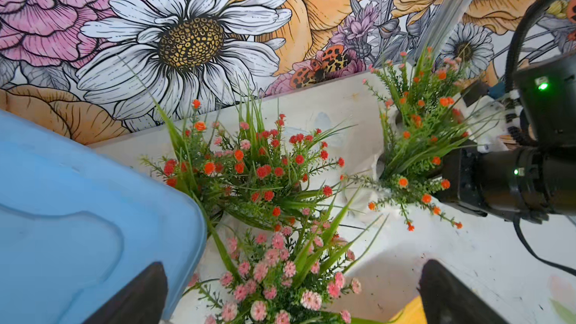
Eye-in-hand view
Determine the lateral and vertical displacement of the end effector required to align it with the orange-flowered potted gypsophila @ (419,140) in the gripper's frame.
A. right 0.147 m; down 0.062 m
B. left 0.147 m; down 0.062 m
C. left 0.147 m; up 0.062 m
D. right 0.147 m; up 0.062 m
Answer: A
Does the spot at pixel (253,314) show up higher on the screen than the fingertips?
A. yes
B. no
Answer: B
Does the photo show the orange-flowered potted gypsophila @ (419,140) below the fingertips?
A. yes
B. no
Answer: B
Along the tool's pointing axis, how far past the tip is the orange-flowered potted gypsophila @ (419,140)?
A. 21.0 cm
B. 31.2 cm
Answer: A
